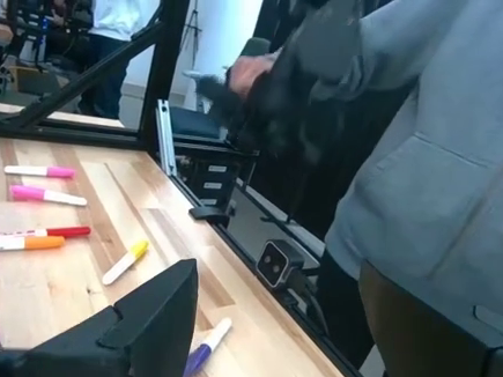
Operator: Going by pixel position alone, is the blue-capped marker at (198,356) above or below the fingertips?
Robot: below
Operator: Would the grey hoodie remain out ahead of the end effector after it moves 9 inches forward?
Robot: yes
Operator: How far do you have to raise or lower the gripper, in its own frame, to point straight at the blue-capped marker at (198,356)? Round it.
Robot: down by 7 inches
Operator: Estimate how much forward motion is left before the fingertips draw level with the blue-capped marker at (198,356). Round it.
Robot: about 6 inches
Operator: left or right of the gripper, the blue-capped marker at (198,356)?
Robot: left
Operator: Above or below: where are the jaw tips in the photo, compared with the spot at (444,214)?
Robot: below
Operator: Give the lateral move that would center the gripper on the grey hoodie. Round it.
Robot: right by 9 inches
